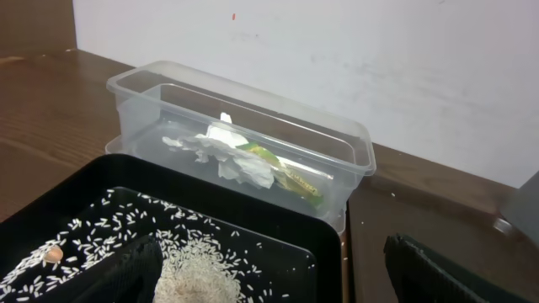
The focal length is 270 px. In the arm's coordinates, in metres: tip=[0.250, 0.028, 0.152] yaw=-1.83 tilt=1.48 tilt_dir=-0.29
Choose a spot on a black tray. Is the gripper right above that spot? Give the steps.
Black tray: at (116, 171)
Spot straight below the gripper: below the image
Error right in the image ≈ -0.141 m
Error up in the image ≈ 0.187 m
Image right, in the arm's axes = (cos(yaw), sin(yaw)) = (cos(-1.83), sin(-1.83)) = (-0.256, -0.967)
Image up, in the arm's axes = (-sin(yaw), cos(yaw)) = (0.967, -0.256)
Move = error right * image right + error up * image up = -0.141 * (-0.256, -0.967) + 0.187 * (0.967, -0.256) = (0.217, 0.088) m
New position = tip + move = (0.250, 0.028) + (0.217, 0.088) = (0.467, 0.116) m
Length of the move = sqrt(0.217^2 + 0.088^2) = 0.234 m
Lined up (within 0.02 m)? 0.234 >= 0.02, so no
